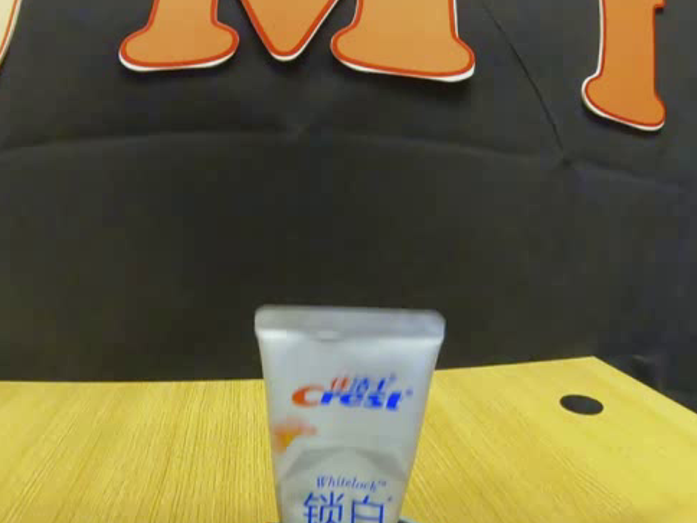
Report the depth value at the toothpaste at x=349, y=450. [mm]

Its depth is about 98 millimeters.

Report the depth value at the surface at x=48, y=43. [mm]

Its depth is about 400 millimeters.

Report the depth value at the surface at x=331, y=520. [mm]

Its depth is about 102 millimeters.

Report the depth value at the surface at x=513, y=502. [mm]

Its depth is about 316 millimeters.

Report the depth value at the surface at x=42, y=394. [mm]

Its depth is about 476 millimeters.

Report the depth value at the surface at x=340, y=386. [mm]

Its depth is about 95 millimeters.

